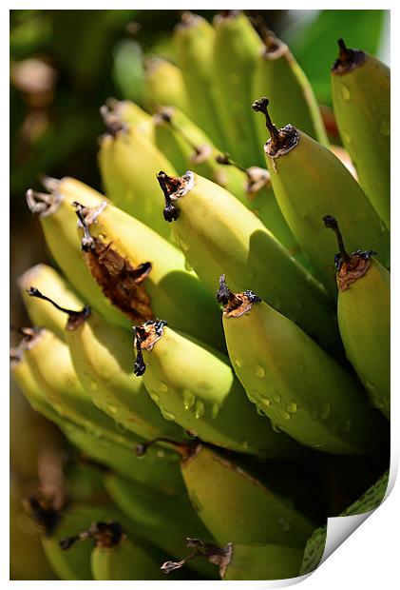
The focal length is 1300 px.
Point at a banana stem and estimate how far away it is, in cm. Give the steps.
Location: (339, 237)
Edges: (328, 215), (347, 262)
Span in pixels = √((347 - 328)² + (262 - 215)²) = 51 px
Physical span ≈ 2.4 cm
Depth = focal length · physical span / span in pixels = 1300 · 2.4 / 51 = 61.2 cm
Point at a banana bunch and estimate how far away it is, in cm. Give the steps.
Location: (216, 315)
Edges: (162, 578), (265, 26)
Span in pixels = √((265 - 162)² + (578 - 26)²) = 562 px
Physical span ≈ 29.2 cm
Depth = focal length · physical span / span in pixels = 1300 · 29.2 / 562 = 67.5 cm
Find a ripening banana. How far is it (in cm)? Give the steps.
Location: (364, 318)
Edges: (330, 215), (387, 417)
Span in pixels = √((387 - 330)² + (417 - 215)²) = 210 px
Physical span ≈ 10.0 cm
Depth = focal length · physical span / span in pixels = 1300 · 10.0 / 210 = 61.9 cm
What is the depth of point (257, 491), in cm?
68.0
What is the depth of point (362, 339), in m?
0.629
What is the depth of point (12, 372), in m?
0.786
